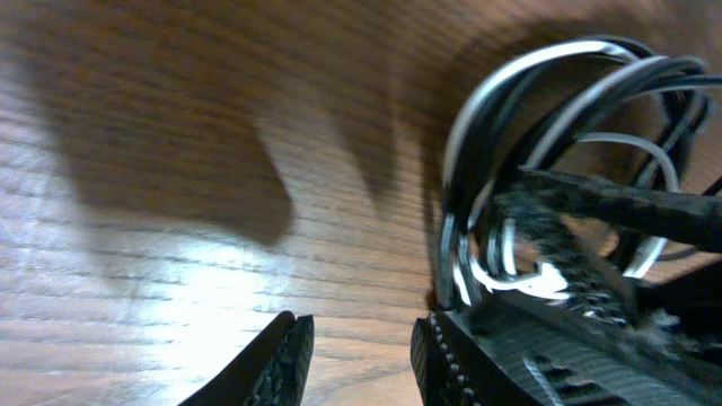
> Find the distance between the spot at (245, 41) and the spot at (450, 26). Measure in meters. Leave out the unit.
0.057
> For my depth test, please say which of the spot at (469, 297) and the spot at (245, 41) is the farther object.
spot at (469, 297)
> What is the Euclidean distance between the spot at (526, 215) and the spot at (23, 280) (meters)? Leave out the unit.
0.133
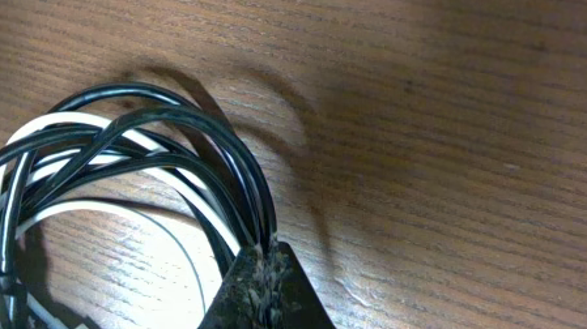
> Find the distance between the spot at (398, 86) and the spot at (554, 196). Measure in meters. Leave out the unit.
0.056
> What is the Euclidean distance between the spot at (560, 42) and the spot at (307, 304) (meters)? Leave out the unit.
0.111
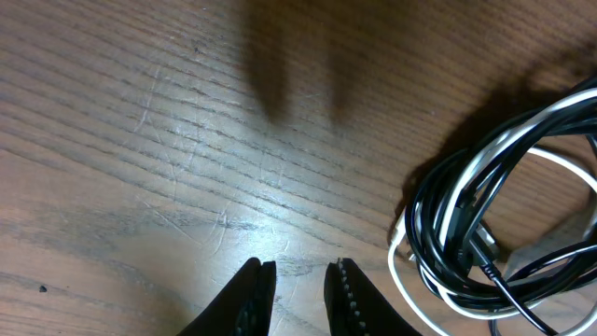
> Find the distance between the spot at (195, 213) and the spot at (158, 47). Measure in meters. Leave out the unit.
0.074
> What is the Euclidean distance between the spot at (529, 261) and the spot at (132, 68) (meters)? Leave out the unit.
0.226
